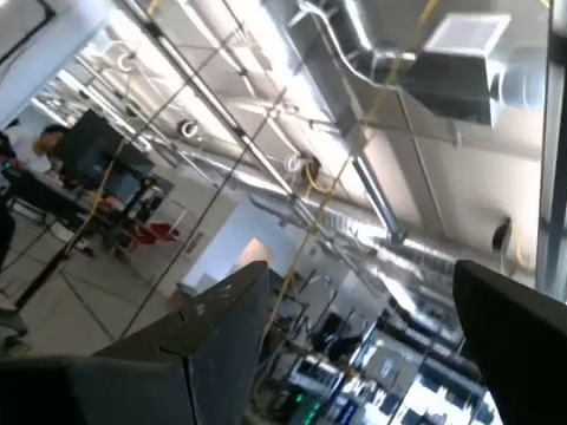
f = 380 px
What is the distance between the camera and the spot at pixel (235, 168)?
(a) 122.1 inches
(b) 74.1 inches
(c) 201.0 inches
c

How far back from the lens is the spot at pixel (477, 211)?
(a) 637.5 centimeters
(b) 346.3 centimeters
b

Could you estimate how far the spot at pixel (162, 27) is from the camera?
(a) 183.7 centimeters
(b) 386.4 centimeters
b

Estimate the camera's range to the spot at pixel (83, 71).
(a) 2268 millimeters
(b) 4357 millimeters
b

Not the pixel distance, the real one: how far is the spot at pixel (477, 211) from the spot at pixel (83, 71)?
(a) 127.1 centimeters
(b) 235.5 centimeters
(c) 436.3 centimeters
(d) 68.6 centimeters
c

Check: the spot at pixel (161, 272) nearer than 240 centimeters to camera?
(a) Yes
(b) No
b

